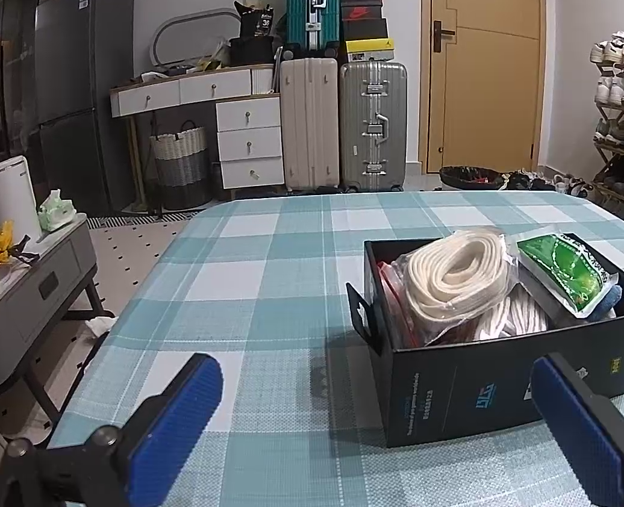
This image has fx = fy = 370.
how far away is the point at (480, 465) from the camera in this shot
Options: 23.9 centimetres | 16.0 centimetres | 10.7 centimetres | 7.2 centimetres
16.0 centimetres
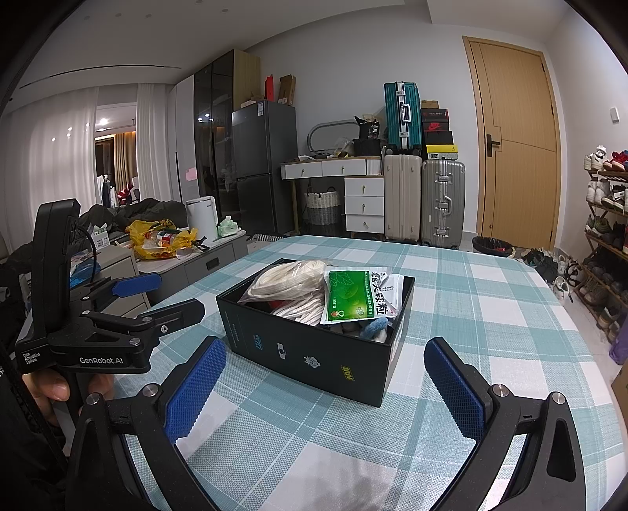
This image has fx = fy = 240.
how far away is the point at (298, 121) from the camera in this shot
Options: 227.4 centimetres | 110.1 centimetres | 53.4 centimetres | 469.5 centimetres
227.4 centimetres
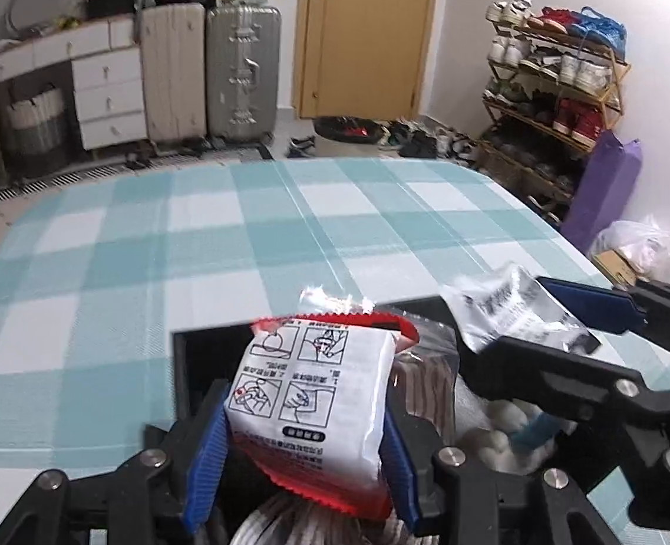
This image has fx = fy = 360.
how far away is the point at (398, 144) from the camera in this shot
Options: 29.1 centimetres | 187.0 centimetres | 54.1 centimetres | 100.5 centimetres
187.0 centimetres
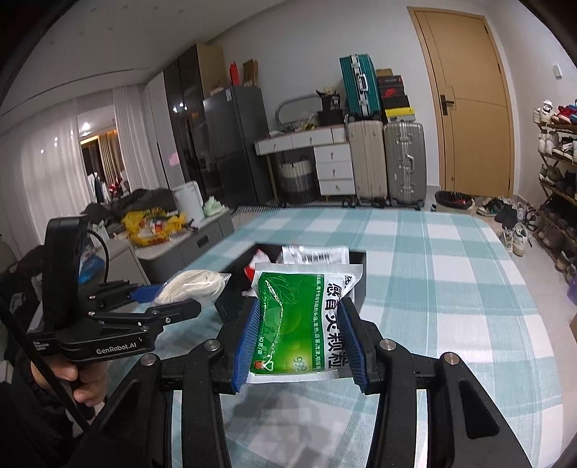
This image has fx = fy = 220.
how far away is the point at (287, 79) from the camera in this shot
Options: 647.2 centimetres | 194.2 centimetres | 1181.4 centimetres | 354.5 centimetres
194.2 centimetres
